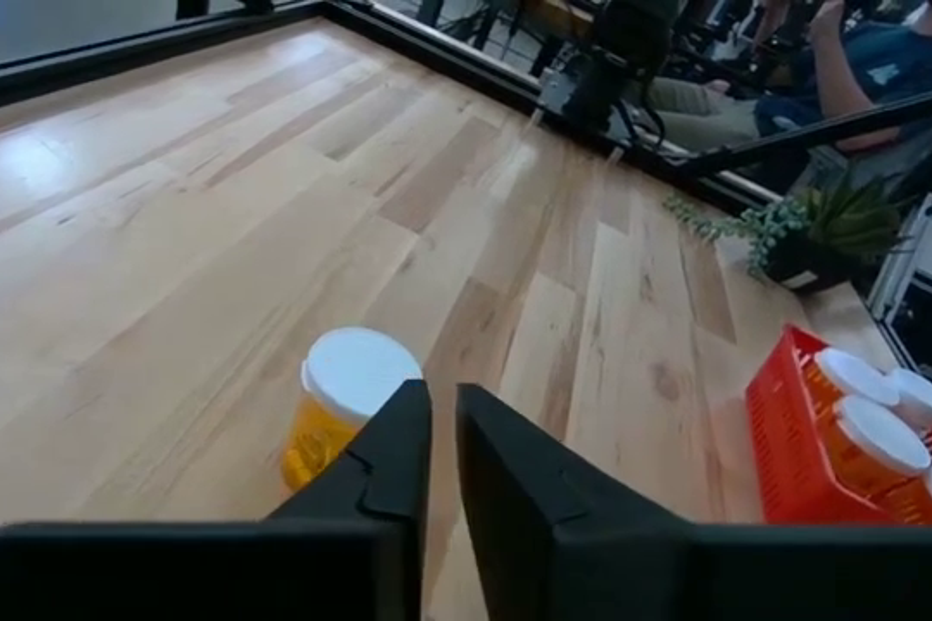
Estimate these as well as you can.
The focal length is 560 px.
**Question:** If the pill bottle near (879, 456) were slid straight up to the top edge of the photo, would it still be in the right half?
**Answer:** yes

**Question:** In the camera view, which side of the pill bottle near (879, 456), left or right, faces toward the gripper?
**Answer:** left

